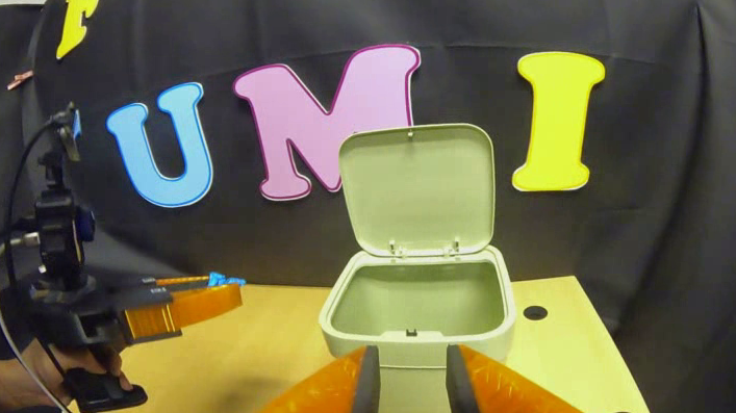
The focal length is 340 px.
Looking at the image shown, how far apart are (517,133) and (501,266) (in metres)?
0.30

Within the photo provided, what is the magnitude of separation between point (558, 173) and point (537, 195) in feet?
0.21

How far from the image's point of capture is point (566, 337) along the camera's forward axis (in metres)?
0.49

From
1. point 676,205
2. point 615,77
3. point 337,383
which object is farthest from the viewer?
point 676,205

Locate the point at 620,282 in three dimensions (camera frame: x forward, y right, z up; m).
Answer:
(0.604, 0.586, -0.205)

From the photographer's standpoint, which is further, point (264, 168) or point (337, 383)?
point (264, 168)

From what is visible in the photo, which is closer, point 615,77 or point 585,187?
point 615,77

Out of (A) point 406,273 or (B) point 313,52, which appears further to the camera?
(B) point 313,52

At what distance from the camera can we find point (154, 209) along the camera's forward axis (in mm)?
753

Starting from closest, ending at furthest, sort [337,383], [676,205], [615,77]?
[337,383]
[615,77]
[676,205]

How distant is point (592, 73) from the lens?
42.9 centimetres

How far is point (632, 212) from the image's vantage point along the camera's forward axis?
53.8 centimetres

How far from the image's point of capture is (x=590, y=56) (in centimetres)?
41.9

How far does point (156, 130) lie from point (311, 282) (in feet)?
1.83

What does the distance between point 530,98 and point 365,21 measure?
31.0 centimetres

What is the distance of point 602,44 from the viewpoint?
40.3 centimetres

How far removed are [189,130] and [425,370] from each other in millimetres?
654

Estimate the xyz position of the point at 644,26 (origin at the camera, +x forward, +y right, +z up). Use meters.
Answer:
(0.361, 0.484, 0.378)

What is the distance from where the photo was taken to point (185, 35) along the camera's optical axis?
522mm

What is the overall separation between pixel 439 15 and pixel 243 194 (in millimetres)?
549

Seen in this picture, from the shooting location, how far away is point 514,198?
1.923 feet

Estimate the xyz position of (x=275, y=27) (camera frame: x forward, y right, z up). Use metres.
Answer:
(0.501, -0.173, 0.356)

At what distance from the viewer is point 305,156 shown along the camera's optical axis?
61.9 cm
